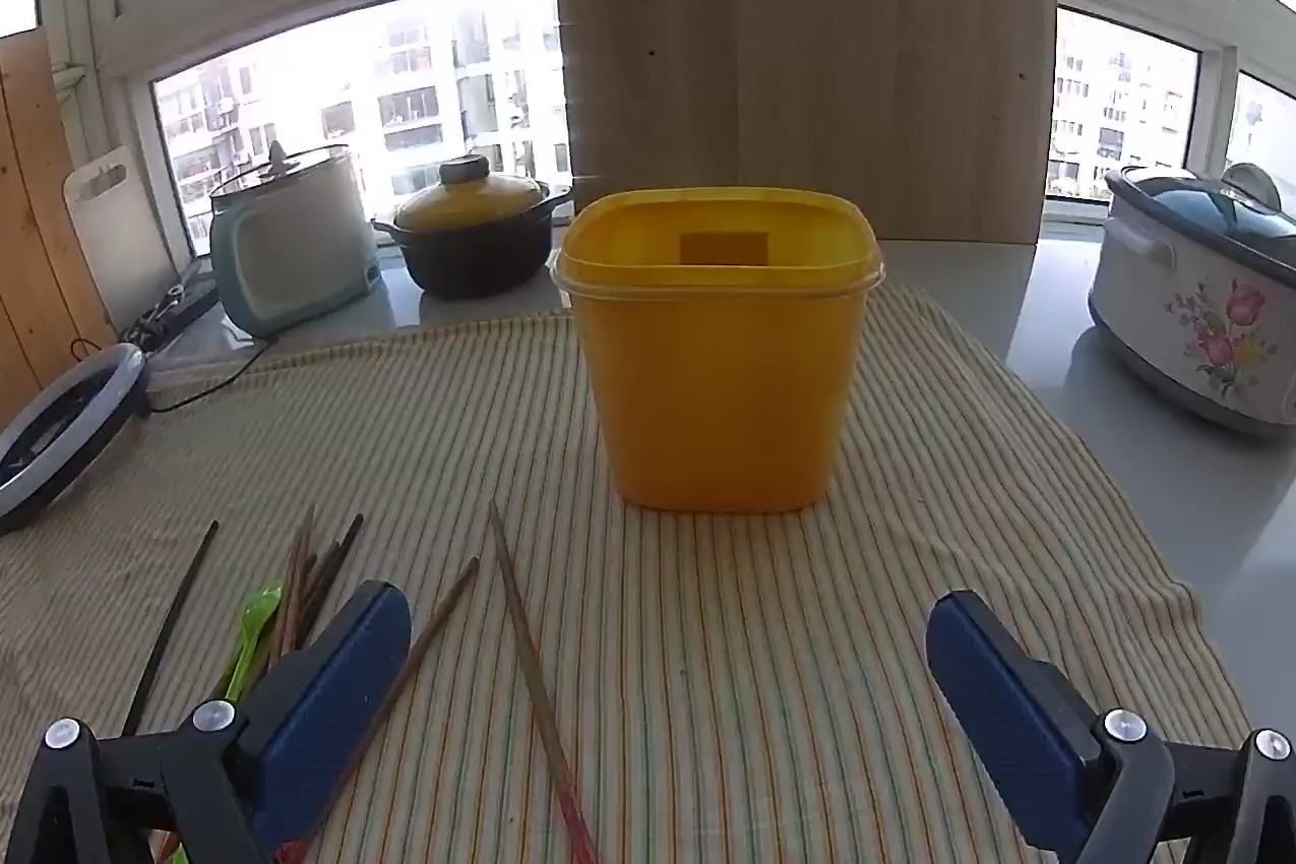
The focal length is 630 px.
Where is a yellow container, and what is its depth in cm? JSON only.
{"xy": [718, 305], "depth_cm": 24.2}
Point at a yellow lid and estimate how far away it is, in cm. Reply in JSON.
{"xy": [469, 194], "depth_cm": 53.8}
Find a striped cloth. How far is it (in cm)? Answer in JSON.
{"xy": [808, 842], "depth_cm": 18.2}
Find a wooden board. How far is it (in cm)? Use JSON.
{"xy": [853, 39], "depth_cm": 53.9}
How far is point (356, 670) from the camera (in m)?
0.08
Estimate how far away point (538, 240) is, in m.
0.57
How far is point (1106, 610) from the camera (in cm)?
24.4
